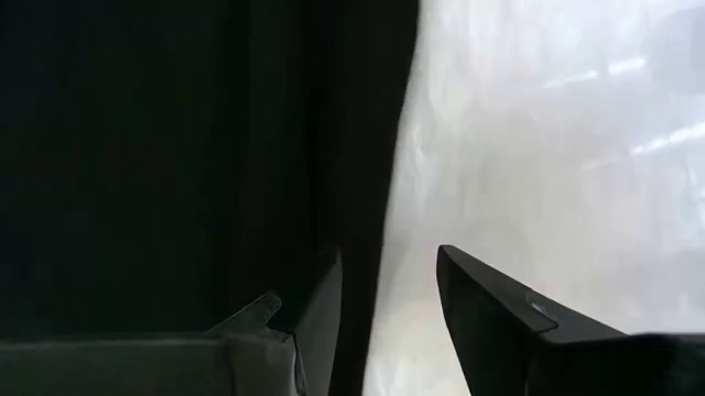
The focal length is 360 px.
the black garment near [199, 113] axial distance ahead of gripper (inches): 2
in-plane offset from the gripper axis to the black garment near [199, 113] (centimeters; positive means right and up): (-7, 4)
